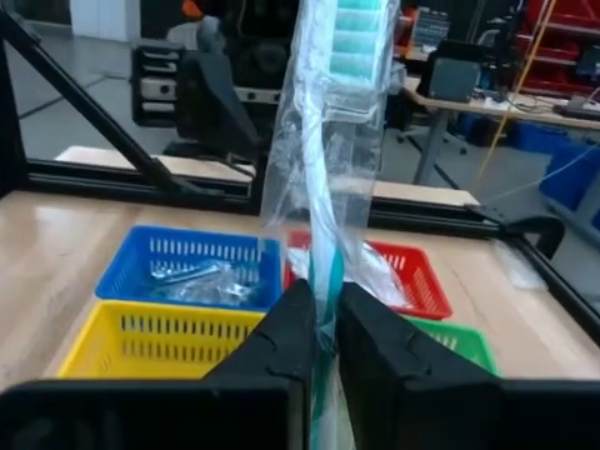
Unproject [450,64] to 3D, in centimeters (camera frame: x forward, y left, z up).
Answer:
(192.8, -70.8, 75.8)

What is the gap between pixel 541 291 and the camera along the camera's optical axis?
513 millimetres

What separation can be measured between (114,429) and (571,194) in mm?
3476

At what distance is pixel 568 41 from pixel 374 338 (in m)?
5.114

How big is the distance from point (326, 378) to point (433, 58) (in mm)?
2096

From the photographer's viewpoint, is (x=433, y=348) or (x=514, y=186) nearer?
(x=433, y=348)

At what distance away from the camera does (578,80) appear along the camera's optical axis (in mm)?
4002

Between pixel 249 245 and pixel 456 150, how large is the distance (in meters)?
3.658

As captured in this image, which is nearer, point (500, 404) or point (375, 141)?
point (500, 404)

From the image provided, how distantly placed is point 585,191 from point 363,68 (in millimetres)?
3325

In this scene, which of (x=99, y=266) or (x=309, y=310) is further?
(x=99, y=266)

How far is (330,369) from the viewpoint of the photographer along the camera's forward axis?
0.098 metres

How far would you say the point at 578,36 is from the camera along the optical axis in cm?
402.0

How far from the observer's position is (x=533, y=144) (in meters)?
3.718

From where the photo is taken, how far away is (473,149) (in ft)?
12.392

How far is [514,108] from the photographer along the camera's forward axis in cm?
207.3

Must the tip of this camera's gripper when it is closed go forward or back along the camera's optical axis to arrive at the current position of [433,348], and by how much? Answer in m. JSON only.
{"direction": "back", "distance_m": 0.041}

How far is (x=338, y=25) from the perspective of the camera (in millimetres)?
104

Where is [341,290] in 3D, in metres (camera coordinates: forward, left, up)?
(0.097, -0.010, -0.016)

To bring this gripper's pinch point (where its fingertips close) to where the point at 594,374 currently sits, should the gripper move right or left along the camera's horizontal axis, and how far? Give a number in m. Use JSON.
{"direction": "right", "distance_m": 0.282}

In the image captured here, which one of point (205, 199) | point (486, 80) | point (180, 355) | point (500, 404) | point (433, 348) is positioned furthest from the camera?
point (486, 80)

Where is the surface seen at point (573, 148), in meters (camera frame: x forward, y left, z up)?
(2.997, -1.980, 0.558)

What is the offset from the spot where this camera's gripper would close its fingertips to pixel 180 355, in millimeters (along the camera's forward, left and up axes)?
(219, 105, -90)

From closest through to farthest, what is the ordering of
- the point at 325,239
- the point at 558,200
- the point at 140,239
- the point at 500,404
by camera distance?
the point at 500,404, the point at 325,239, the point at 140,239, the point at 558,200

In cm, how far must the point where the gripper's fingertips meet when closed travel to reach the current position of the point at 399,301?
27.9

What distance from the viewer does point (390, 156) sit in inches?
129.14
